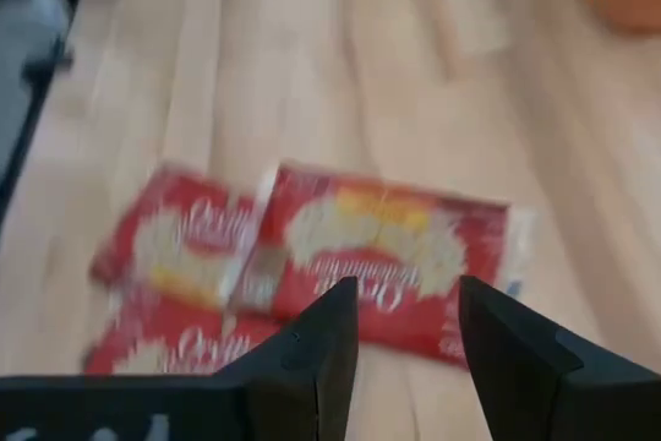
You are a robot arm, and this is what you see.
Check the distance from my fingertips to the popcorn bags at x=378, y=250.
approx 14.0 centimetres
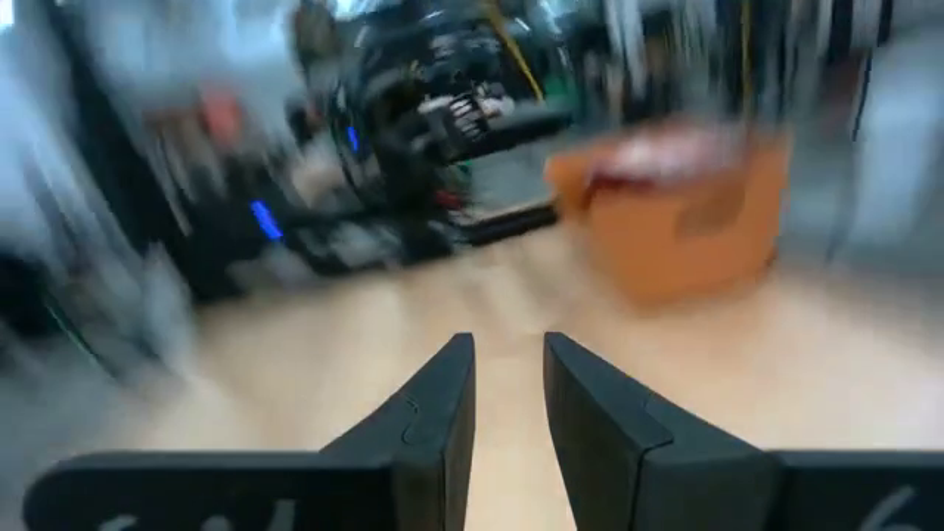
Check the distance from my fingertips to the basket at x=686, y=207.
approx 35.5 centimetres
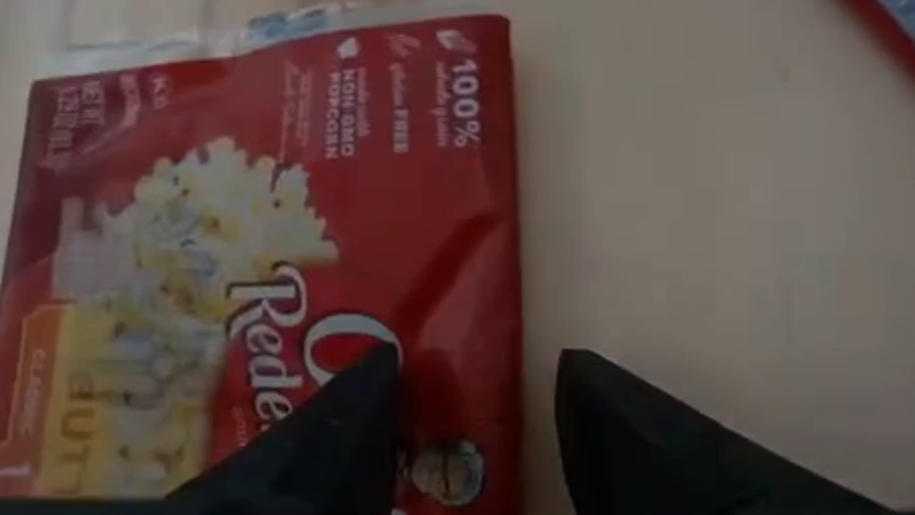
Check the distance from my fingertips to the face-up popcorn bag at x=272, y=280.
approx 4.1 centimetres
